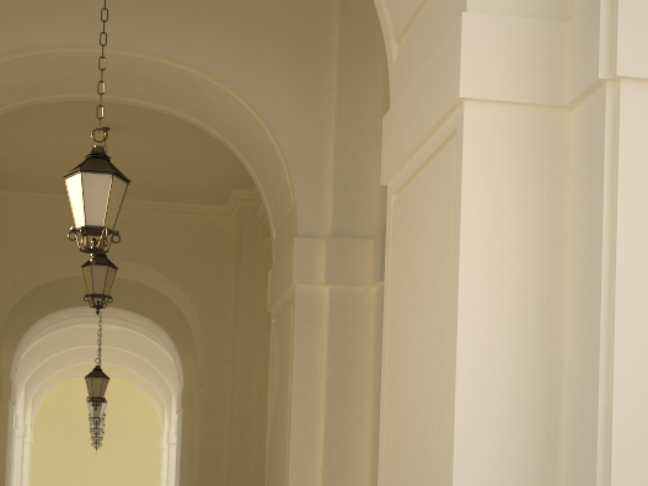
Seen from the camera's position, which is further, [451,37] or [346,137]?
[346,137]

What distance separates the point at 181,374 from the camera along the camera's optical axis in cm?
2315

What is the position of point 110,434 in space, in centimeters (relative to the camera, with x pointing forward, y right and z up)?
(4323, -875, -774)

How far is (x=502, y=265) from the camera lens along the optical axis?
5.44 m

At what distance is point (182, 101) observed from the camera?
1103 centimetres

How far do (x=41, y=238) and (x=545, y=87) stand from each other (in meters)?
13.6

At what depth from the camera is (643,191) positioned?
5.23 meters

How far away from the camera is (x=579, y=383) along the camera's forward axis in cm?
521

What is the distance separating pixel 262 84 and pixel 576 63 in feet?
16.4

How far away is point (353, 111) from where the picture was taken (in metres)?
10.3

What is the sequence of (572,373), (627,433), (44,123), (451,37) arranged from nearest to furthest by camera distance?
(627,433) → (572,373) → (451,37) → (44,123)

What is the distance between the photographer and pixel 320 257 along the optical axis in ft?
32.6

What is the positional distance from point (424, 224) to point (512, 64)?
924mm

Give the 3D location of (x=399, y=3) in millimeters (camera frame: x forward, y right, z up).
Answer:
(6789, 421, 1367)

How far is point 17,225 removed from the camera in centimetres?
1793

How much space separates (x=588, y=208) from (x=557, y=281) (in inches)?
14.7

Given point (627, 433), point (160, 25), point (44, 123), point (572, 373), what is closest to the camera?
point (627, 433)

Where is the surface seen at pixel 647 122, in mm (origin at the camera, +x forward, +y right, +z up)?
(5311, 1467, 522)

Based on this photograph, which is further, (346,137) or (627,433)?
(346,137)

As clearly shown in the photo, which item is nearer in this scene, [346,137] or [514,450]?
[514,450]

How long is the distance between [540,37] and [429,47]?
0.75m

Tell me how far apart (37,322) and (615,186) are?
60.9 ft

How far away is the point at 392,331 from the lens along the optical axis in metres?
6.47
